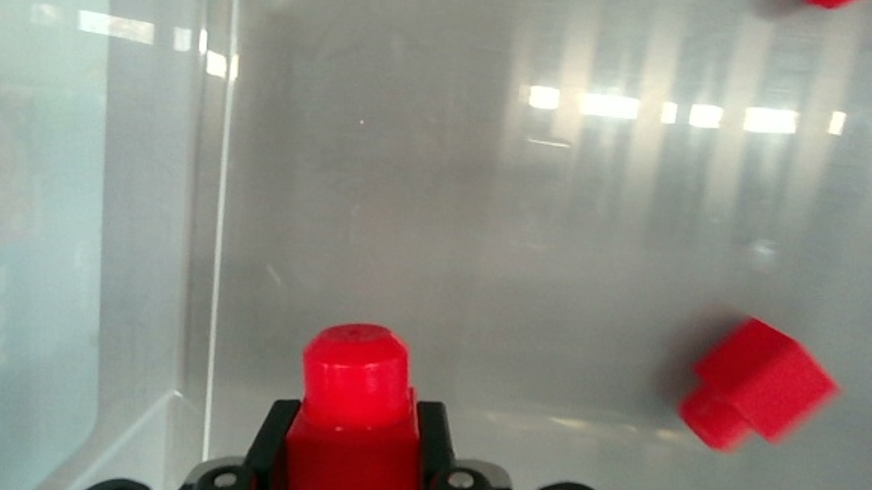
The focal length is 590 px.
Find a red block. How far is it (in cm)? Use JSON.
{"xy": [355, 474], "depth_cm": 13.5}
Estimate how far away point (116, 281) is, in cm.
25.9
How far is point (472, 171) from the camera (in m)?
0.252
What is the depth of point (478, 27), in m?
0.241
